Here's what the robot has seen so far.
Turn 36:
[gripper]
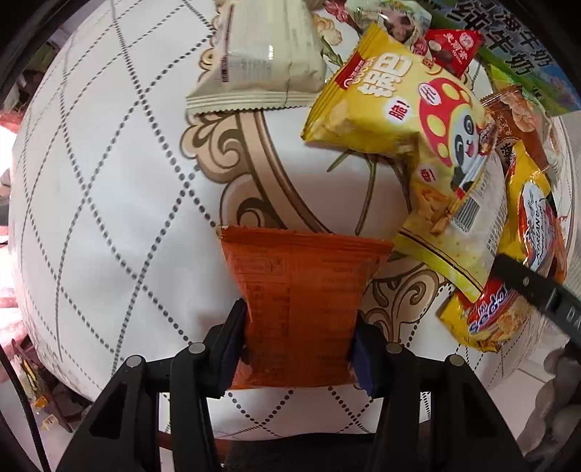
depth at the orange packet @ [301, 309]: 8.4 cm.
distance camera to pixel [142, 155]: 8.9 cm.
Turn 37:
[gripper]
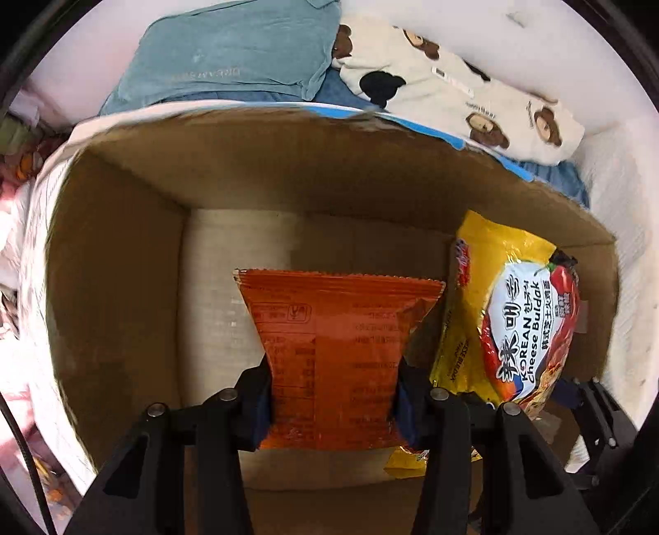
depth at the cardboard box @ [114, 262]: 8.3 cm.
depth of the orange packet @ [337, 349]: 8.4 cm.
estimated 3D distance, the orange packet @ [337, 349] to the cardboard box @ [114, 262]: 10.6 cm.
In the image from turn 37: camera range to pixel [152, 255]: 11.4 cm.
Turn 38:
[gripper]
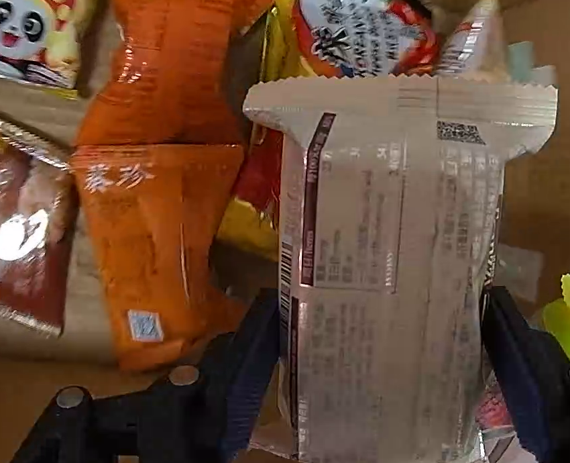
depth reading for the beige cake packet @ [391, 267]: 8.8 cm.
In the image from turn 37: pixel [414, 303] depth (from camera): 8.5 cm.
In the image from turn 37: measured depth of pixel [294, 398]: 8.5 cm.
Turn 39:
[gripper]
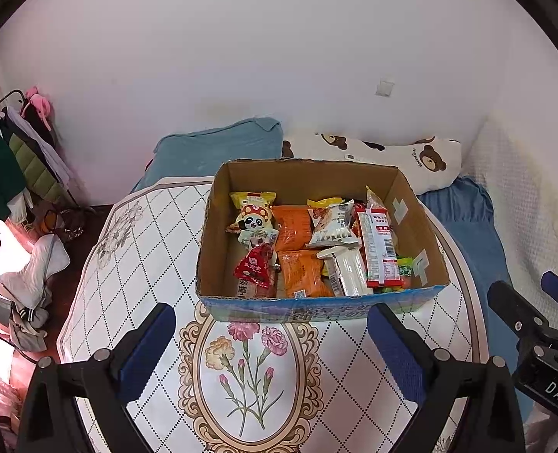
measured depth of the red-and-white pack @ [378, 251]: 33.4 cm.
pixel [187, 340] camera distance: 30.6 cm.
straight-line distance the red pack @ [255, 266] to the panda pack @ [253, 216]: 10.1 cm.
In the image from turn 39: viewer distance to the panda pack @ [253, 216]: 39.9 cm.
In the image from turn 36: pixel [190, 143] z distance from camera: 9.3 cm.
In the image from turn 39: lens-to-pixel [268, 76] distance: 95.5 cm.
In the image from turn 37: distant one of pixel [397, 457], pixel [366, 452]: Pixel [366, 452].
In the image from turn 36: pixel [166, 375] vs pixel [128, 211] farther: Pixel [128, 211].
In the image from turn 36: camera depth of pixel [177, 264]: 10.3 cm.
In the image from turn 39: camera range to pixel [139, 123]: 111.1 cm.
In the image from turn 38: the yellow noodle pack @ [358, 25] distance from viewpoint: 18.0 cm.
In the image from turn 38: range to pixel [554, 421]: 5.7 cm.
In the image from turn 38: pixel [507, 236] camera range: 21.9 cm.
